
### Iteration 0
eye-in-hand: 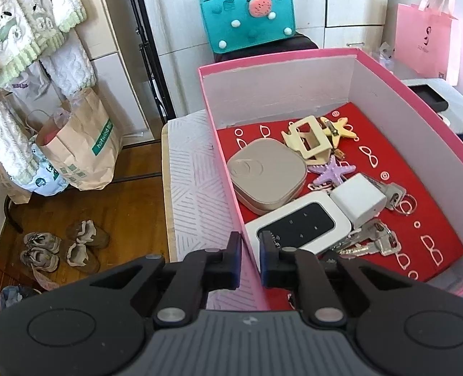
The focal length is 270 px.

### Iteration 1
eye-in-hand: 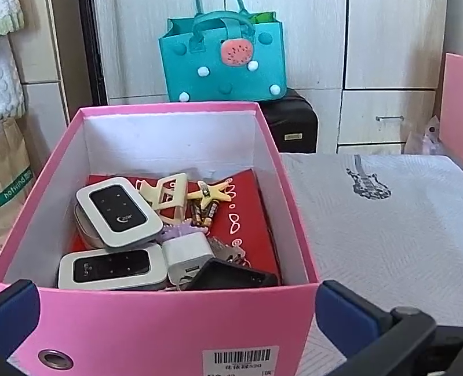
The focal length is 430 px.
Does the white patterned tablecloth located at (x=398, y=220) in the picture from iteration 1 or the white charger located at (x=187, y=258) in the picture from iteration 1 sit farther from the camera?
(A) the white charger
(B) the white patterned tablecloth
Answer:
B
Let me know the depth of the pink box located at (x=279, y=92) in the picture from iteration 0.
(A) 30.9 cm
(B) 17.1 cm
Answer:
A
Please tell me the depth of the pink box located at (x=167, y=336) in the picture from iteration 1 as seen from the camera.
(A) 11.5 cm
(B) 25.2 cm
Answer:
B
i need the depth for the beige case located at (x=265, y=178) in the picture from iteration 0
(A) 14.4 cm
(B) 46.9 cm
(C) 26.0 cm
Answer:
C
